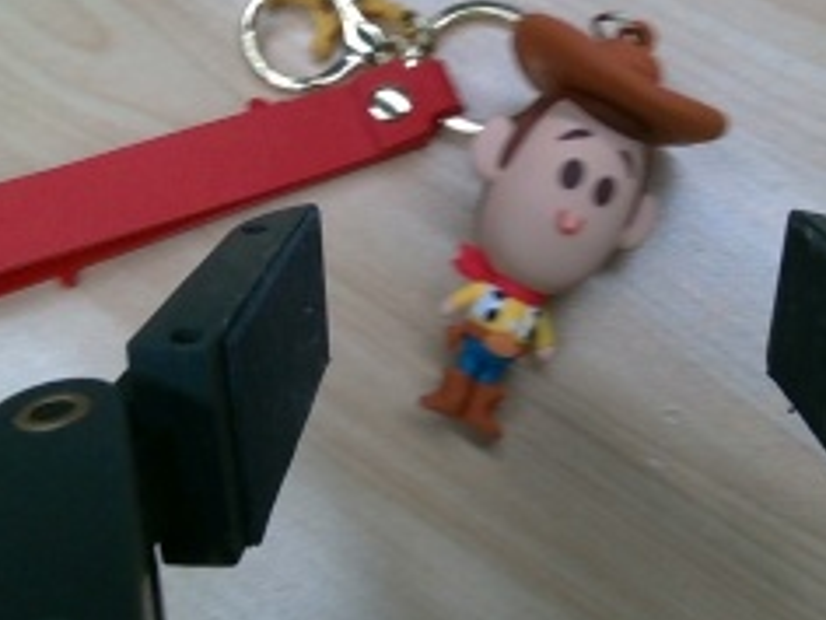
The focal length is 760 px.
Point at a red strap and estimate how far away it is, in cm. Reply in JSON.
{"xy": [8, 236], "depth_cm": 13.3}
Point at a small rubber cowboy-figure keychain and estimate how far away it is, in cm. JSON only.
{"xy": [565, 155], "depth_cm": 12.8}
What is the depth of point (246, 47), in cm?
15.5
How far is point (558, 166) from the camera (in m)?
0.127
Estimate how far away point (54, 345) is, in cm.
13.9
